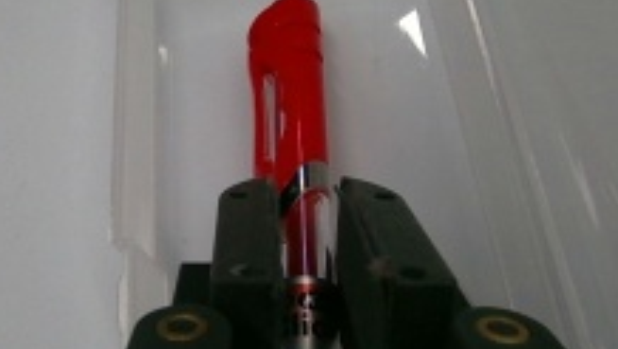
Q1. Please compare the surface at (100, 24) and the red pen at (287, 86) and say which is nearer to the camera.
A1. the red pen at (287, 86)

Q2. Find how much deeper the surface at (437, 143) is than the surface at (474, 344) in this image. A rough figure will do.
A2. 7 cm

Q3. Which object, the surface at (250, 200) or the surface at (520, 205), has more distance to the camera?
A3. the surface at (520, 205)

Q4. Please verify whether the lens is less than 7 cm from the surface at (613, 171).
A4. no

